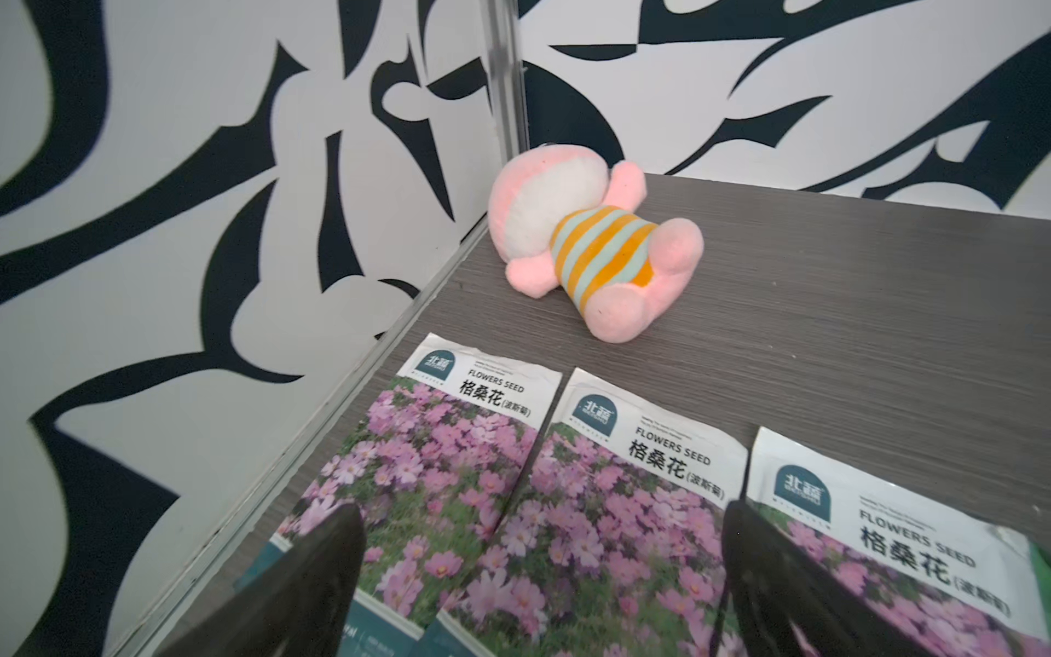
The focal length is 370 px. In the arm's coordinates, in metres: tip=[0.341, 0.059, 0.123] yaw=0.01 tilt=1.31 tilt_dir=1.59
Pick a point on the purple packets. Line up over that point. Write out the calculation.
Purple packets: at (621, 501)
Going straight down, the gripper lands at: (548, 618)
Error right in the picture ≈ 0.040 m
Error up in the picture ≈ 0.047 m
Picture right, in the arm's axes = (cos(yaw), sin(yaw)) = (cos(0.01), sin(0.01)) = (1.000, 0.010)
Picture up, in the arm's axes = (-sin(yaw), cos(yaw)) = (-0.010, 1.000)
Move = error right · picture right + error up · picture up = 0.040 · (1.000, 0.010) + 0.047 · (-0.010, 1.000) = (0.040, 0.047) m
Target = tip + move = (0.341, 0.059) + (0.040, 0.047) = (0.381, 0.106) m
Length of the move = √(0.040² + 0.047²) = 0.062 m
Lined up already (within 0.02 m)? 0.062 ≥ 0.02, so no
